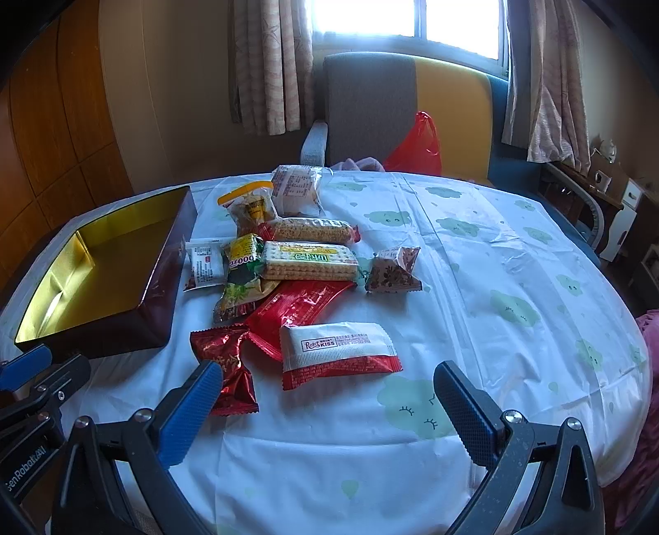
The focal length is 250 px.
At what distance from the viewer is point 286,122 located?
0.921 meters

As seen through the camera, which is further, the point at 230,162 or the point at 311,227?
the point at 230,162

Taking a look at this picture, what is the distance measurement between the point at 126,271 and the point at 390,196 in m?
0.421

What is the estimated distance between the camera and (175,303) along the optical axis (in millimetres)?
233

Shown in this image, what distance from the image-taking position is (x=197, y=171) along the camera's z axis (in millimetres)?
1317

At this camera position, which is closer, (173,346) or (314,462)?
(314,462)

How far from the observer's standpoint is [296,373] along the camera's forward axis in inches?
6.44

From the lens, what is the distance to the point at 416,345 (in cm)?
19.8

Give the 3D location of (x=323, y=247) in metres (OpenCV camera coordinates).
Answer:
(-0.005, -0.040, 0.257)

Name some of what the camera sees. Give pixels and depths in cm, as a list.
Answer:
- cracker pack (309,260): 22.9 cm
- long red packet (297,309): 21.0 cm
- red plastic bag (415,144): 59.9 cm
- crinkled red packet (231,366): 16.1 cm
- table (494,268): 26.3 cm

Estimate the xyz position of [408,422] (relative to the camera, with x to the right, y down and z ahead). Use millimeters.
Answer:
(56, 94, 151)

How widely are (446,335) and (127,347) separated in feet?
0.986

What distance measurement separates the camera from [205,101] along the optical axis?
0.992 metres

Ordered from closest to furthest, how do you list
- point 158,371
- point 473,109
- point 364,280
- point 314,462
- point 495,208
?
1. point 314,462
2. point 158,371
3. point 364,280
4. point 495,208
5. point 473,109

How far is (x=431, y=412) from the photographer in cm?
15.5

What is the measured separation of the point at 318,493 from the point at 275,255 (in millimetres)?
199

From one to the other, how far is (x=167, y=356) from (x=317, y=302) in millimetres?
147

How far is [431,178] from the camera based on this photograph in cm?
44.9
